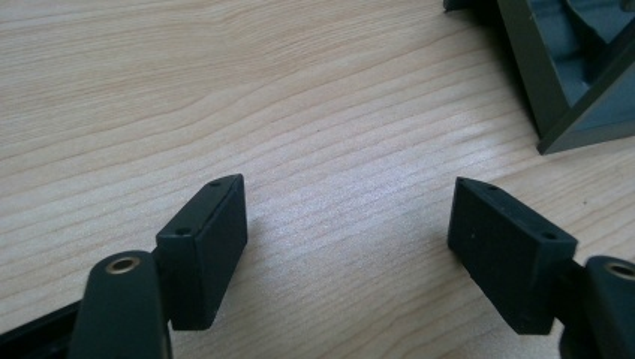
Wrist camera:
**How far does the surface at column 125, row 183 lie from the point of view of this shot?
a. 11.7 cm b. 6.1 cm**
a

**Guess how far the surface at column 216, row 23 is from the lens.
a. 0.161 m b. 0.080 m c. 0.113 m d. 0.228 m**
a

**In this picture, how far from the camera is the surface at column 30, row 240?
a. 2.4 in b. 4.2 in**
b

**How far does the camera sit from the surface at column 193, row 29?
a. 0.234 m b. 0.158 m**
b

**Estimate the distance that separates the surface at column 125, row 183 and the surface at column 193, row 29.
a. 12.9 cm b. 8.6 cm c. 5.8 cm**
b

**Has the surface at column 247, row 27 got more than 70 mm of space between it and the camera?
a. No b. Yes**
b

